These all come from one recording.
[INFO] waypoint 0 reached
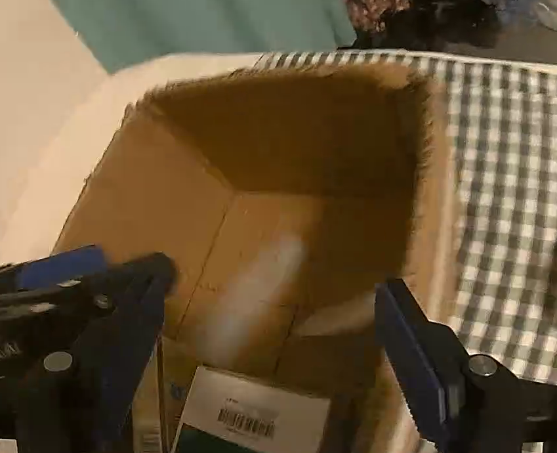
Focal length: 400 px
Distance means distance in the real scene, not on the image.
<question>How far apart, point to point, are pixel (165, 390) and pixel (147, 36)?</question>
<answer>Approximately 74.3 centimetres.</answer>
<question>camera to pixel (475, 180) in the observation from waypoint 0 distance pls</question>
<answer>Approximately 29.3 centimetres.</answer>
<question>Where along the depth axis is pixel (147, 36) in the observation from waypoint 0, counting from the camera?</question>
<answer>Approximately 74.8 centimetres.</answer>
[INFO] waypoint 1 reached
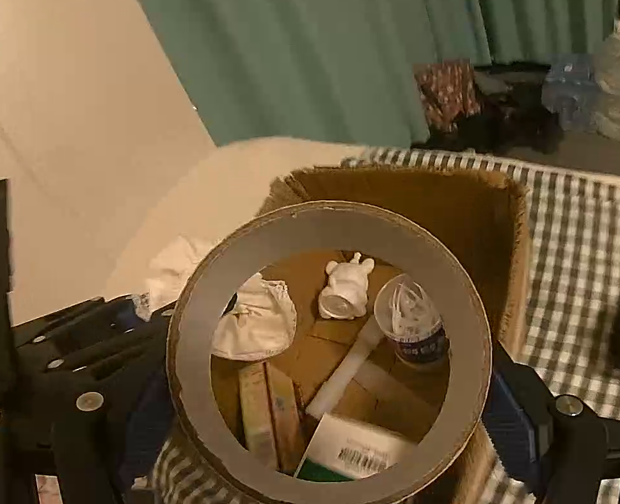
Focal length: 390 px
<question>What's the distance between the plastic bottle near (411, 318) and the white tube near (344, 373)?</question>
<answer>Approximately 10.3 centimetres.</answer>
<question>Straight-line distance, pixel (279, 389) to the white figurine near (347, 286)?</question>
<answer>Approximately 12.2 centimetres.</answer>
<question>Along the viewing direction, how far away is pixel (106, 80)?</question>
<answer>Approximately 54.7 centimetres.</answer>
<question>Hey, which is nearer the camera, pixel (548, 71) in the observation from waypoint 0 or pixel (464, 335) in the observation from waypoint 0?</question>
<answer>Pixel (464, 335) in the observation from waypoint 0.</answer>
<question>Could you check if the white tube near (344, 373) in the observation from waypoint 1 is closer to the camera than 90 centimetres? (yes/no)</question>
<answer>Yes.</answer>
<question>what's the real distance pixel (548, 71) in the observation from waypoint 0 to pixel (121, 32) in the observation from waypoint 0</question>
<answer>Approximately 74.6 centimetres.</answer>
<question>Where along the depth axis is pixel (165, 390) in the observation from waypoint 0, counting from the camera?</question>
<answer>Approximately 23.9 centimetres.</answer>
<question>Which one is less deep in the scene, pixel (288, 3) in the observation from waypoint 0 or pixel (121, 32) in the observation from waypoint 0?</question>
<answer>Pixel (121, 32) in the observation from waypoint 0.</answer>
